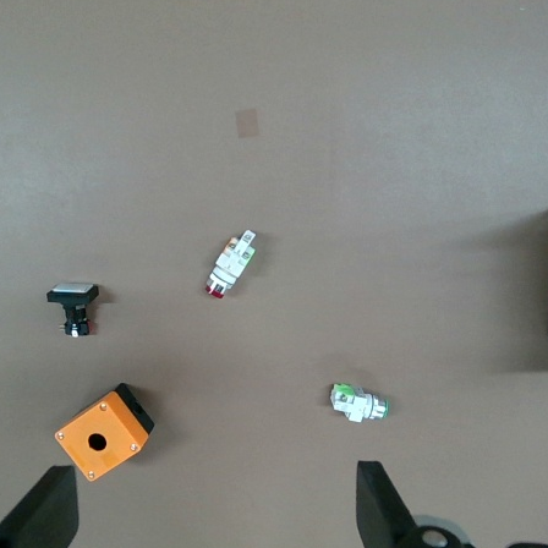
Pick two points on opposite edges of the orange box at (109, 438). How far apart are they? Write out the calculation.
True size: about 7.3 cm
Edges: (88, 408), (124, 460)
Apparent size = sqrt((124 - 88)^2 + (460 - 408)^2) = 63 px
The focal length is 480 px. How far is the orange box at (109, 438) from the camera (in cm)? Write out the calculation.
Depth = focal length * true size / apparent size = 480 * 7.3 / 63 = 55.6 cm
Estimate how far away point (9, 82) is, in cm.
53.8
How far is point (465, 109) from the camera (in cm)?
51.4
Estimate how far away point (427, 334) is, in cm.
56.1
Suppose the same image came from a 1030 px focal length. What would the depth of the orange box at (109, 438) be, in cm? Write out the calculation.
Depth = focal length * true size / apparent size = 1030 * 7.3 / 63 = 119.3 cm
